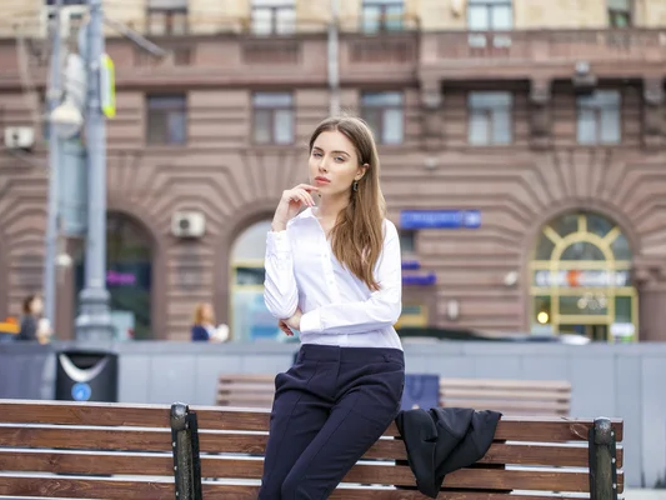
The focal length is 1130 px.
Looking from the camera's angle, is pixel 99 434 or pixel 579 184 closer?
pixel 99 434

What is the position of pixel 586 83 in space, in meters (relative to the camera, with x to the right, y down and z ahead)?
(6.10, -4.01, 27.16)

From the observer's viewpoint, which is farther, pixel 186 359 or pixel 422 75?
pixel 422 75

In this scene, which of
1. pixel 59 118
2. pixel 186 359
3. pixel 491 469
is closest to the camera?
pixel 491 469

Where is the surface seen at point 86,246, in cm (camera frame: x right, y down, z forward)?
(-333, -4, 1522)

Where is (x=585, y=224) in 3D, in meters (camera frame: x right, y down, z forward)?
(6.22, -0.63, 27.84)

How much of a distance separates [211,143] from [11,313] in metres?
6.47

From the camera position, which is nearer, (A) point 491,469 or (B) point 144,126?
(A) point 491,469

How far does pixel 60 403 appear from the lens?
4135 mm

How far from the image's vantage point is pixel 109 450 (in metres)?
4.14

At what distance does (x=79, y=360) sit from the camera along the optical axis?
9862 millimetres

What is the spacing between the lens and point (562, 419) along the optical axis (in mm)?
3851

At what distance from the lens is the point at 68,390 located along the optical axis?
9.64m

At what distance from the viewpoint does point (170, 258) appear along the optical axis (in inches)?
1090

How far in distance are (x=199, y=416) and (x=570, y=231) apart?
80.8 feet

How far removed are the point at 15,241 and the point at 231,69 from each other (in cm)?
692

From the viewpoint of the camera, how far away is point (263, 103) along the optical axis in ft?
92.3

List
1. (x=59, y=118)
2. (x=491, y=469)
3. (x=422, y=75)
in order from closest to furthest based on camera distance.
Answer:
(x=491, y=469) → (x=59, y=118) → (x=422, y=75)

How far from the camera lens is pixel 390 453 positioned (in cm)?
392

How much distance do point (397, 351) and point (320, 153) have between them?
0.78m

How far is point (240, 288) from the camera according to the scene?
91.7 ft

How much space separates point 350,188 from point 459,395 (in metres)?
5.16

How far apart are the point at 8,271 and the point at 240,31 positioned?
8.32m
